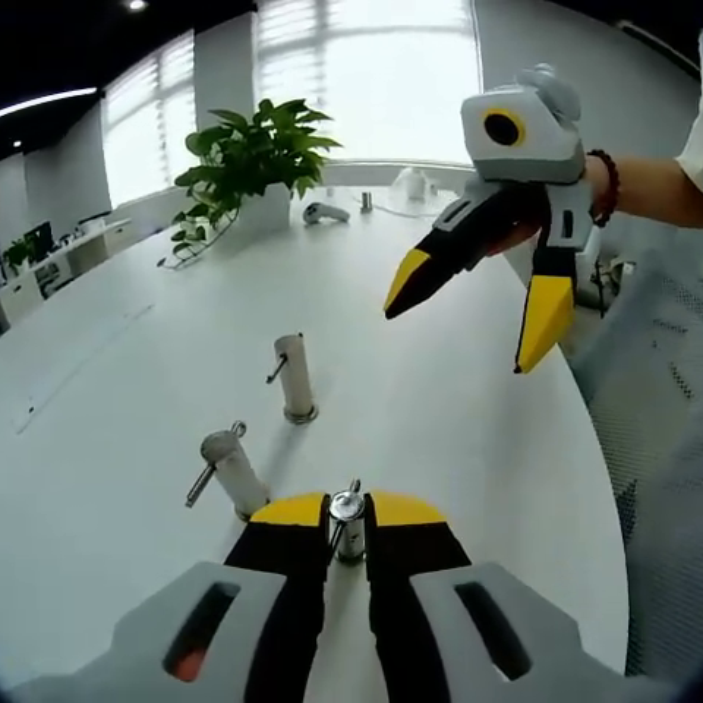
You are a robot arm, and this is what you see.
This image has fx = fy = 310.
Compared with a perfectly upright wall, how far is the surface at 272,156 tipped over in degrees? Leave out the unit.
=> 9
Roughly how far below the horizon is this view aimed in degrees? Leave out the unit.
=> 36
